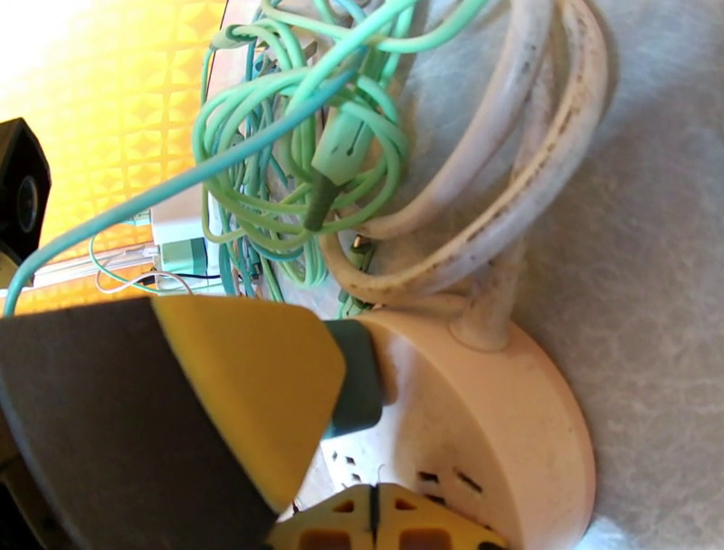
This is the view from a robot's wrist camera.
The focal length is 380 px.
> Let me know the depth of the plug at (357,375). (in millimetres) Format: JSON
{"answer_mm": 82}
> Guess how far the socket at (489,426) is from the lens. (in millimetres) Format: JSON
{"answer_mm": 60}
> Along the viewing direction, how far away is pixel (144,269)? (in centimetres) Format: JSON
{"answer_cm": 71.9}
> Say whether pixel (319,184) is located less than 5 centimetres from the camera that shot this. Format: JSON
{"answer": false}
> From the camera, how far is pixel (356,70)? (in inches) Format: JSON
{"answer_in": 3.3}
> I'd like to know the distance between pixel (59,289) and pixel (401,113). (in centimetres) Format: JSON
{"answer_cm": 90.1}
